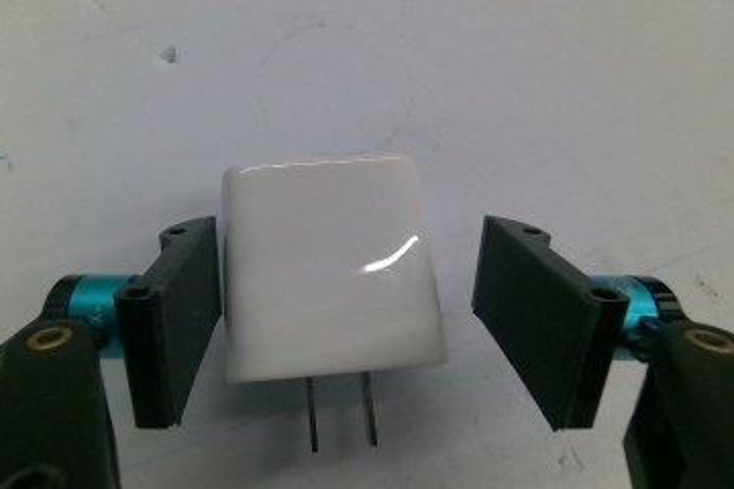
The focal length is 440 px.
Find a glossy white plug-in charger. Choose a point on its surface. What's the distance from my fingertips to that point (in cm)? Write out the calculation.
Where the fingertips would meet: at (348, 273), depth ≈ 11.4 cm
Glossy white plug-in charger: at (333, 298), depth ≈ 8.7 cm
Forward = object depth − fingertip depth = 8.7 − 11.4 = -2.7 cm
Right of the fingertips ≈ -0.5 cm
Down from the fingertips ≈ 0.3 cm
Total distance = √(forward² + right² + down²) = √((-2.7)² + (-0.5)² + 0.3²) = 2.8 cm
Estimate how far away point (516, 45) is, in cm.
14.9
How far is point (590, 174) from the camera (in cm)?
13.5
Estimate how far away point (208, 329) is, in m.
0.087
